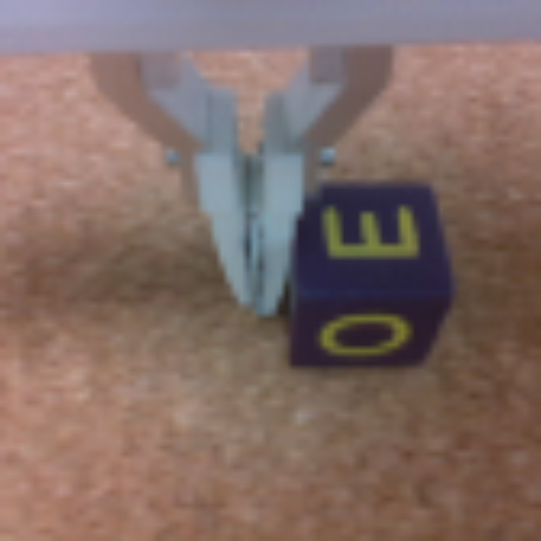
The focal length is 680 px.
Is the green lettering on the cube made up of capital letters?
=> The lettering is yellow, not green.
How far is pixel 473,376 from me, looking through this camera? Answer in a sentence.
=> I'd say 172 millimeters.
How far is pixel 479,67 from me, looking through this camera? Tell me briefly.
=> About 244 millimeters from the camera.
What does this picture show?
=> A closed robot gripper is next to a dark purple block with yellow letters on a speckled brown surface.
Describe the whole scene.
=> A pale gray gripper reaches down from the top of the picture with its fingers together. Just to its right is a dark purple cube with a yellow E on top and a yellow O on the front. Both are over a speckled brown surface that is otherwise empty.
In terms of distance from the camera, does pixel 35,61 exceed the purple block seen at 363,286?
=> Yes.
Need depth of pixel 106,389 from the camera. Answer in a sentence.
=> That's 169 millimeters.
